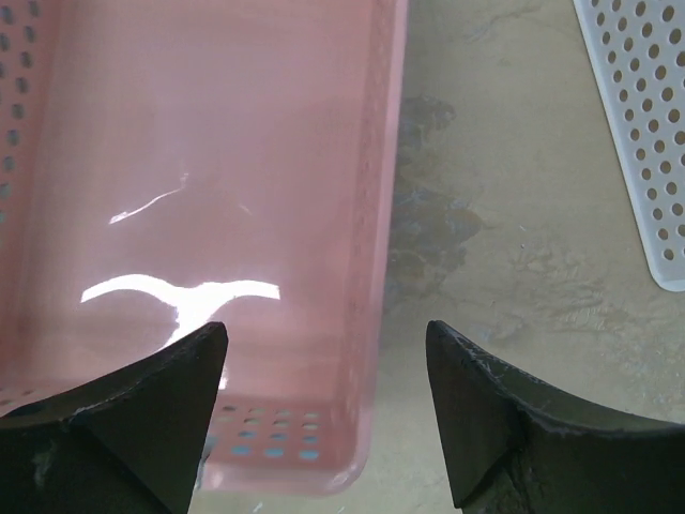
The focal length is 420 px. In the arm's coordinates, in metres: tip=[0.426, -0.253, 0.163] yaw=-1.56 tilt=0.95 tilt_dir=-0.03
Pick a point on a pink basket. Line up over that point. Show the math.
Pink basket: pixel (198, 154)
Spot straight below the gripper: (321, 321)
Error right in the image ≈ -0.078 m
Error up in the image ≈ 0.104 m
Image right, in the arm's axes = (cos(yaw), sin(yaw)) = (cos(-1.56), sin(-1.56)) = (0.011, -1.000)
Image up, in the arm's axes = (-sin(yaw), cos(yaw)) = (1.000, 0.011)
Move = error right × image right + error up × image up = -0.078 × (0.011, -1.000) + 0.104 × (1.000, 0.011) = (0.103, 0.079) m
Target = tip + move = (0.426, -0.253) + (0.103, 0.079) = (0.529, -0.174) m
Distance to move = √(0.103² + 0.079²) = 0.130 m
Lined up already (within 0.02 m)? 0.130 ≥ 0.02, so no
